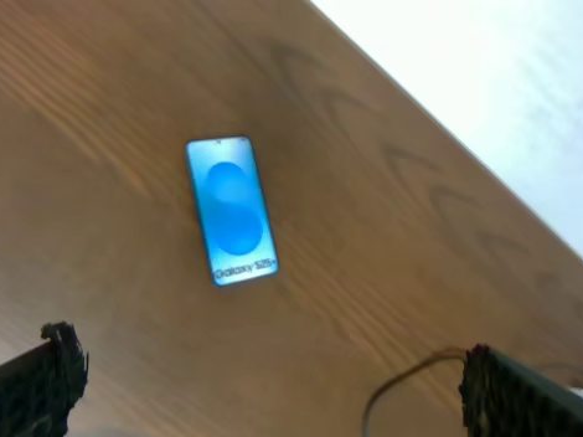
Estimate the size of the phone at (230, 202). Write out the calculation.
Actual size ≈ 15.5 cm
Edges: (216, 139), (247, 278)
Apparent size = √((247 - 216)² + (278 - 139)²) = 142 px
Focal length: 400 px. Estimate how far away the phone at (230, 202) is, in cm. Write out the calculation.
Depth = focal length · actual size / apparent size = 400 · 15.5 / 142 = 43.7 cm
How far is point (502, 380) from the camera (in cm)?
8.0
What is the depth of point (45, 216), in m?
0.367
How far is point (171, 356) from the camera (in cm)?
39.1
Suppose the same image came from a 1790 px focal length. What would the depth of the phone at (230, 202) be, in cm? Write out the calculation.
Depth = focal length · actual size / apparent size = 1790 · 15.5 / 142 = 195.4 cm
